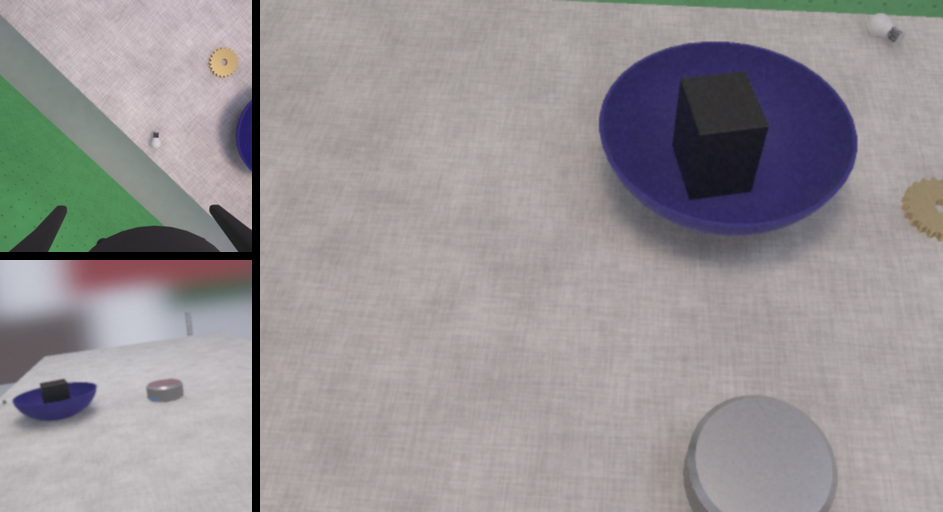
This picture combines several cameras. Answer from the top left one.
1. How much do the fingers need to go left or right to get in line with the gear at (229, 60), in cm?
19.9 cm right, approximately.
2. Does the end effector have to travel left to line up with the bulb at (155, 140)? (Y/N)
N
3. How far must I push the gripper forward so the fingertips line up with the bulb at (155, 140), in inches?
10.3 in or so.
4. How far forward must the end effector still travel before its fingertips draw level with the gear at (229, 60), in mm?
277 mm ahead.
